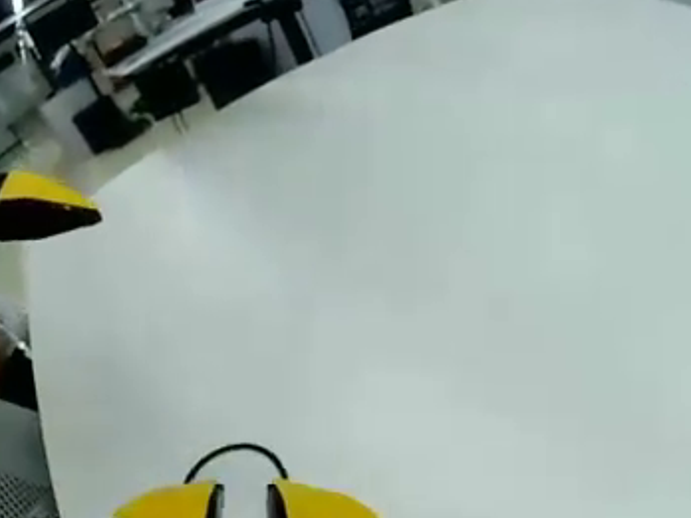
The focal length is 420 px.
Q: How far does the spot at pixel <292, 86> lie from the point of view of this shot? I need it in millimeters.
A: 467 mm
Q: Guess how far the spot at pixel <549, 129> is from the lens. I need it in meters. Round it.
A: 0.27 m
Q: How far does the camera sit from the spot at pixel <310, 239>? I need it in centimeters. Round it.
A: 24 cm
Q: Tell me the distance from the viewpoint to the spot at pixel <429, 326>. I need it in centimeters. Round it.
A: 18 cm
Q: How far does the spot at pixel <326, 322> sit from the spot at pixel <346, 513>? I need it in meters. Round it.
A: 0.11 m
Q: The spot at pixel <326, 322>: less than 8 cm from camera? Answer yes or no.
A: no
